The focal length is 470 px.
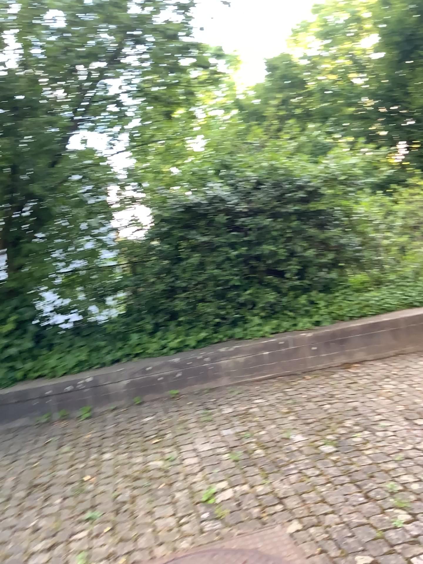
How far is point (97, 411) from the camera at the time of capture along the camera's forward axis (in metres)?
4.12

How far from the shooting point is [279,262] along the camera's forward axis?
484cm

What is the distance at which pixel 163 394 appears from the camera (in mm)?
4344

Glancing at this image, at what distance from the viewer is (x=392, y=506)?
218 cm

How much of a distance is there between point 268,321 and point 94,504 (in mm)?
2758

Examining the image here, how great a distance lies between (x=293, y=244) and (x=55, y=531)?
3.38 metres

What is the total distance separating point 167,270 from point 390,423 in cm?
249

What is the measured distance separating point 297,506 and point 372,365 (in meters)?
2.35

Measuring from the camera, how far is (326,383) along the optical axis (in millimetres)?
4145

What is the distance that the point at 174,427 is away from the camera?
3580 mm

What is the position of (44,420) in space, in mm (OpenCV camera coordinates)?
(-1422, 1239, 4004)

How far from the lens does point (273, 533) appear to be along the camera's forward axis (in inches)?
83.8

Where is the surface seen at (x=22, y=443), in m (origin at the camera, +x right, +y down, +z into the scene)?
(-1.46, 1.29, 3.62)

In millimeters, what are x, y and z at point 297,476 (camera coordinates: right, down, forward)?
(481, 1106, 2590)

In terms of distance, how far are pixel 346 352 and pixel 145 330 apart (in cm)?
202

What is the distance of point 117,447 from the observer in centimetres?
336

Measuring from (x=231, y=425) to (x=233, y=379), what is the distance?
3.24 ft

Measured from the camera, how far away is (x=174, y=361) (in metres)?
4.46
